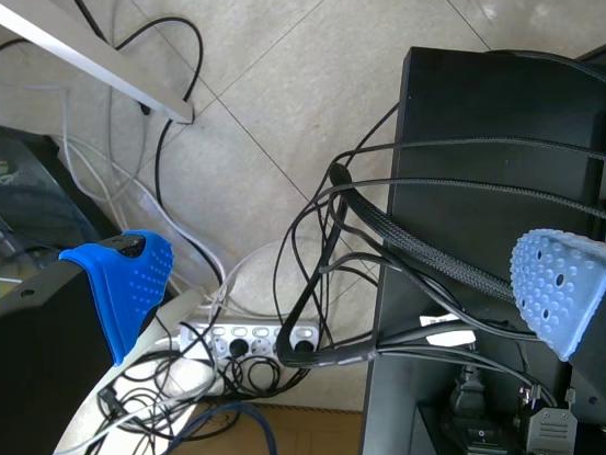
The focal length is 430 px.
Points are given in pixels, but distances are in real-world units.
The segment joining pixel (526, 163) and pixel (322, 24) has a length of 0.61 m.
The segment joining pixel (403, 450) and pixel (81, 19) has a length of 0.91 m.
The segment joining pixel (25, 22) and pixel (598, 321) has a length of 0.44 m.
